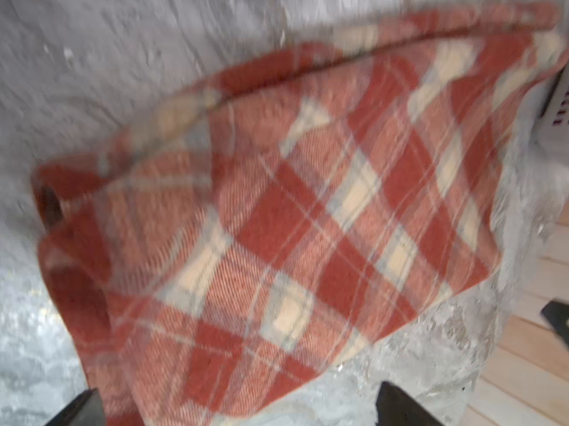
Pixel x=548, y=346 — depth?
60.3 centimetres.

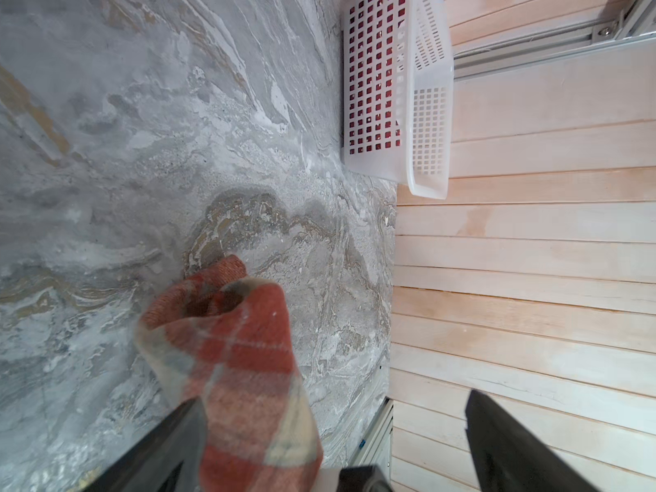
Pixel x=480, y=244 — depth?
58.4 centimetres.

